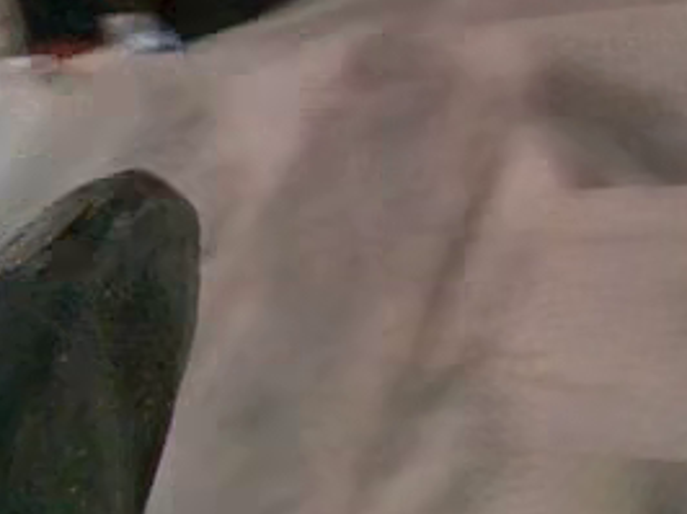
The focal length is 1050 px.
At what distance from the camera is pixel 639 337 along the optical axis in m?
0.999

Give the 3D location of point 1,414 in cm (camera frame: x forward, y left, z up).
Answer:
(6.8, 2.1, -1.0)

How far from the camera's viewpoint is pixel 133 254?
88mm

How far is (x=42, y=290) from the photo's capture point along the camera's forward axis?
0.254 feet

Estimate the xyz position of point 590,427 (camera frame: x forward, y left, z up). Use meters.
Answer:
(0.971, -0.231, -0.159)

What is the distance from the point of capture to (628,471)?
3.076 feet

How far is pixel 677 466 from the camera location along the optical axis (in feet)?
3.029

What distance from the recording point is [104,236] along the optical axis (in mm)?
86

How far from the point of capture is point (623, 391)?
975 millimetres

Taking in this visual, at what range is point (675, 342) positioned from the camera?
980 mm

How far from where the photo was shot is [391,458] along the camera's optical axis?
103.5 cm
